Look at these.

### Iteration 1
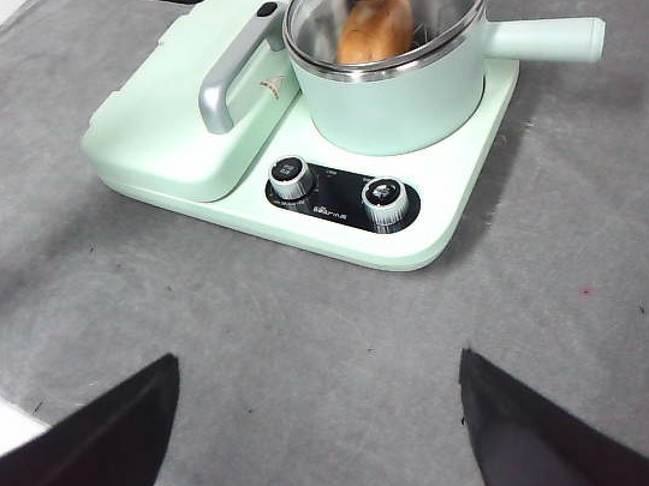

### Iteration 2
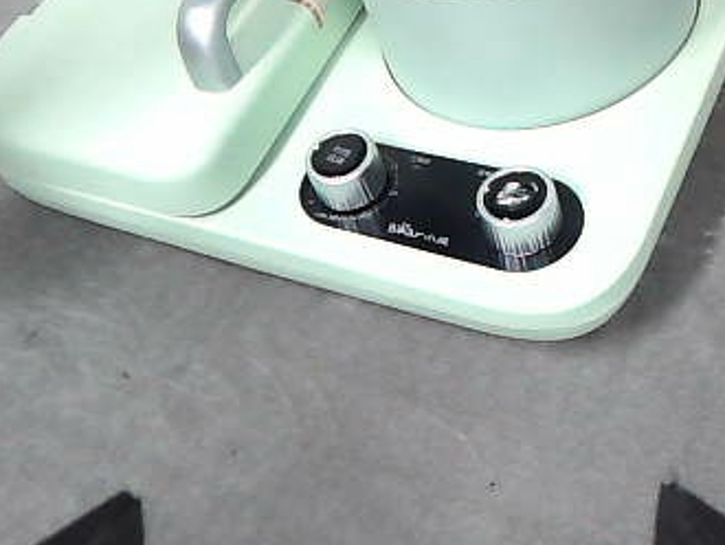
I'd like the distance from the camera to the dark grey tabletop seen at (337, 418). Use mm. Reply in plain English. It's roughly 451 mm from the lens.
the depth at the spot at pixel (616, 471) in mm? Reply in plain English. 401 mm.
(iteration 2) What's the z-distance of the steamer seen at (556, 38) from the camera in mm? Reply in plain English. It's 402 mm away.
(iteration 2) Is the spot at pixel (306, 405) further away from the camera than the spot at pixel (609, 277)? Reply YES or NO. YES
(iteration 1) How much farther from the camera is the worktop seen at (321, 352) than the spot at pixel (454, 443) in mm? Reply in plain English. 59 mm behind.
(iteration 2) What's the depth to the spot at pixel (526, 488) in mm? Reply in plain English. Roughly 407 mm.
